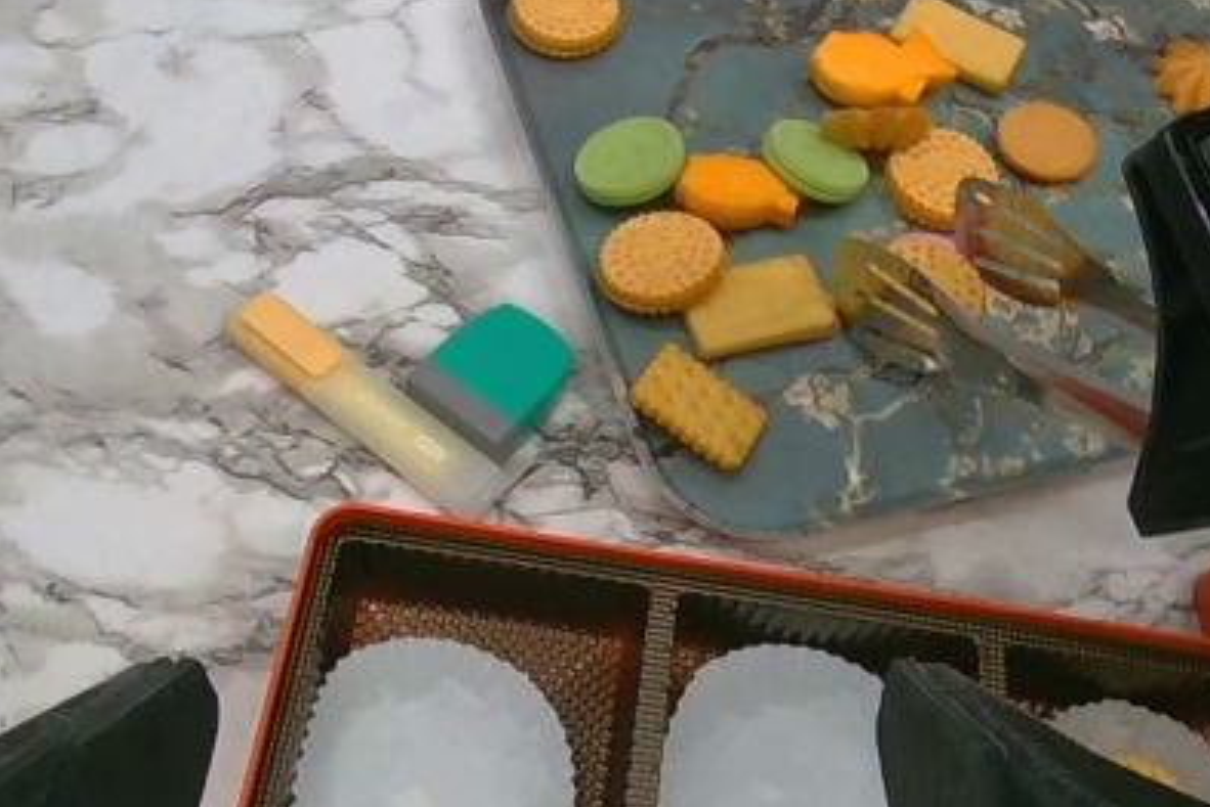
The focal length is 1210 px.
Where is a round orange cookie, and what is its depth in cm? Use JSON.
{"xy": [664, 256], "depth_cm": 45.5}
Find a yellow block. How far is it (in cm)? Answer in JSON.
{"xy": [987, 50], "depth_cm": 53.1}
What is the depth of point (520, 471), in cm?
43.2
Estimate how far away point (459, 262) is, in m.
0.470
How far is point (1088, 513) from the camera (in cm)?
45.2
